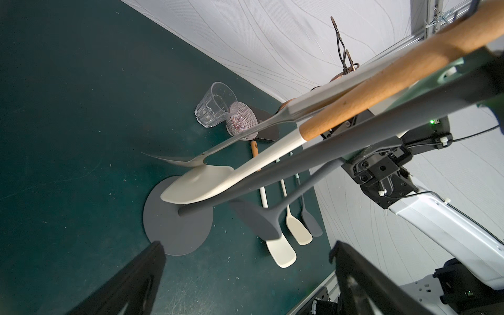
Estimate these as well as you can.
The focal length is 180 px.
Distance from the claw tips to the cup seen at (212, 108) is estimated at 361 millimetres.
